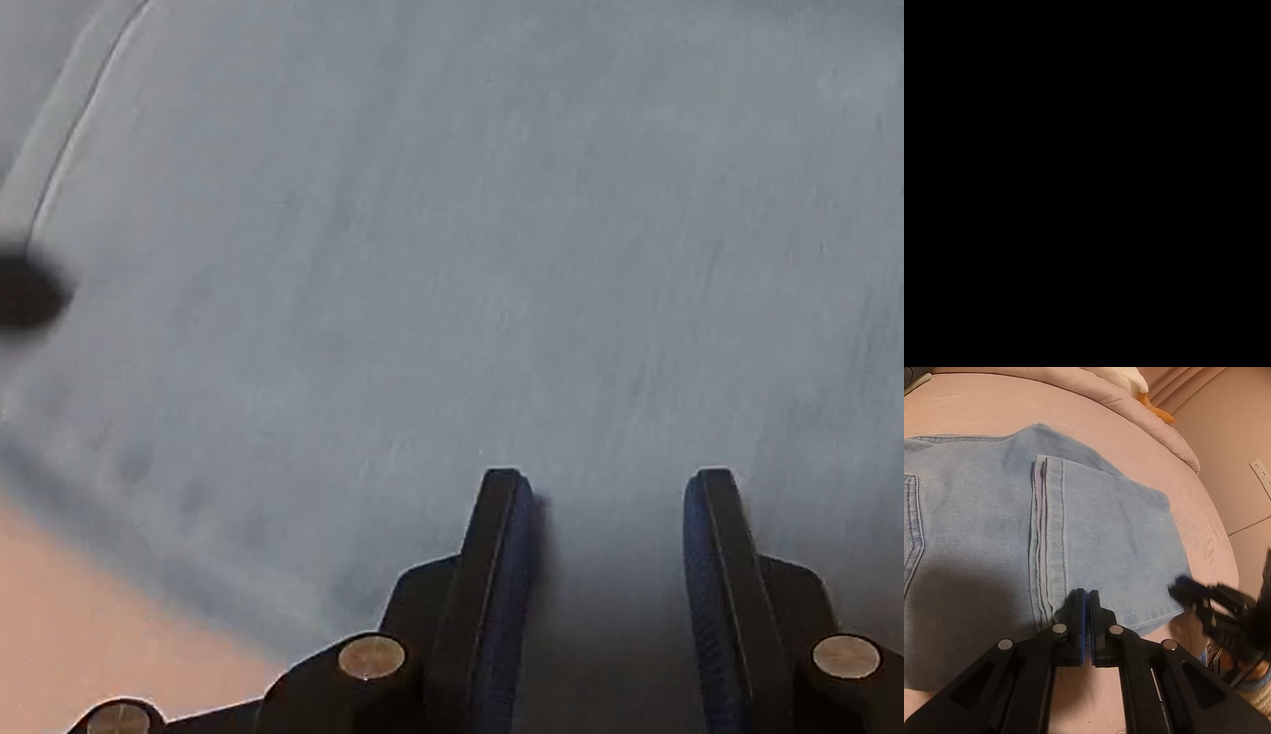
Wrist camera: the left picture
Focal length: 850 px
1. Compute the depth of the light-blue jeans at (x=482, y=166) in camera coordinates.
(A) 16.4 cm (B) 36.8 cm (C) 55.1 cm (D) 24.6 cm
A
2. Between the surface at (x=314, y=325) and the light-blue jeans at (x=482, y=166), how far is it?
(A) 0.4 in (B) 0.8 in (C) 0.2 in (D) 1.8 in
D
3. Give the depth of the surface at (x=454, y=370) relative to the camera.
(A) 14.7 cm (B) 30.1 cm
A
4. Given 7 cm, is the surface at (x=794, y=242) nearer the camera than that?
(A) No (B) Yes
A
